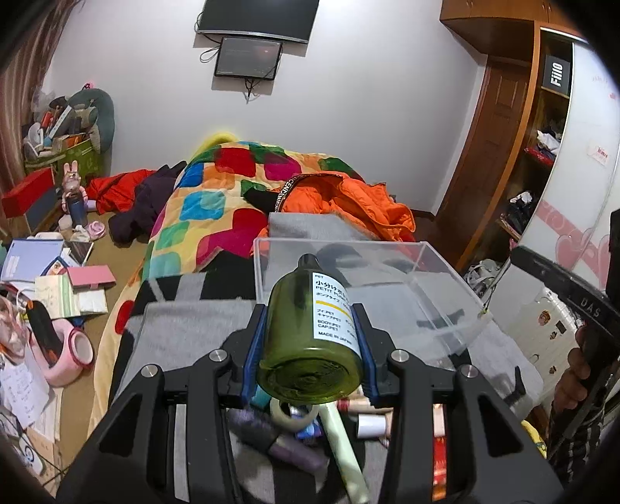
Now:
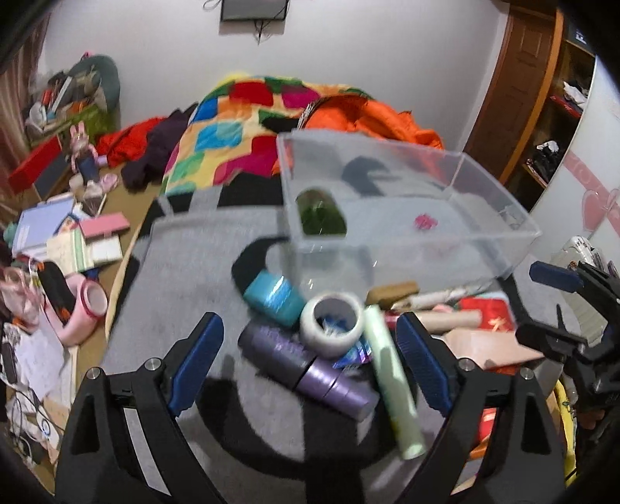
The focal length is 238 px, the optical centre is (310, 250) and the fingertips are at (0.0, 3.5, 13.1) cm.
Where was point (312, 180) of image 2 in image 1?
[284, 273]
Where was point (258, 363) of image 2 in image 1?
[238, 434]
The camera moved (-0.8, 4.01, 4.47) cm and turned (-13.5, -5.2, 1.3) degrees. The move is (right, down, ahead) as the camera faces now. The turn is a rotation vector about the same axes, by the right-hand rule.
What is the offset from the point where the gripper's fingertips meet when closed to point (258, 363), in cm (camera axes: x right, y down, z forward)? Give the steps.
Same point in image 1: (238, 434)
Lens distortion: too large to triangulate
Depth ~ 13.0 cm
Right of the camera ~ -3.1 cm
Down from the camera ~ 6.8 cm
Offset = (right, down, depth) - fingertips = (-3.1, 6.8, 13.0) - (0.0, 3.5, 13.1) = (-3.1, 3.3, -0.1) cm
Between the fingers? no
